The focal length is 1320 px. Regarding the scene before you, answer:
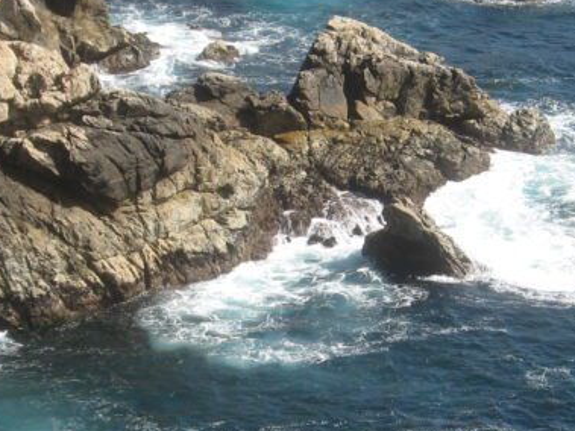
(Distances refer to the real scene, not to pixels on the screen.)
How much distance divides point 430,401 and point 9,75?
27422 mm

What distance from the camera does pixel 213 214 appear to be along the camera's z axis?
231ft

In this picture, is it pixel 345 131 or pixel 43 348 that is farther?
pixel 345 131

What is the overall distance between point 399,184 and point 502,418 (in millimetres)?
21615

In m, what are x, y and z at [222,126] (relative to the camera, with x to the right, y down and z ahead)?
(-3.66, -4.99, 75.24)

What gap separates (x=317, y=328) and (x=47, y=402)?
13849 millimetres

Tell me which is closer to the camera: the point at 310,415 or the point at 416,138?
the point at 310,415

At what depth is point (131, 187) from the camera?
67159mm

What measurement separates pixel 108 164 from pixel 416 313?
1698 cm

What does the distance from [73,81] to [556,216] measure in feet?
92.0

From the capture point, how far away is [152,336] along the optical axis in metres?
64.3

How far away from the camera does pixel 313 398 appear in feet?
195

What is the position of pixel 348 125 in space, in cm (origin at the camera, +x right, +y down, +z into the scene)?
(362, -537, 7887)

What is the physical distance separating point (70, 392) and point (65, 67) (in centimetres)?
1952

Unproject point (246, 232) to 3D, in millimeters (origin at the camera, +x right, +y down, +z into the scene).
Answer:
(-2188, 945, 71417)

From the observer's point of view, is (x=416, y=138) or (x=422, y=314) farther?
(x=416, y=138)

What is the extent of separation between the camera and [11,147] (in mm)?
66147

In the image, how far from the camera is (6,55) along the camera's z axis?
6901 centimetres

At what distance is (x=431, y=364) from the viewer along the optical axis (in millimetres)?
61788

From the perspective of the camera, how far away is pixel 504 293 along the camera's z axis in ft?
224

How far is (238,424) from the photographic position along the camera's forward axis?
2269 inches
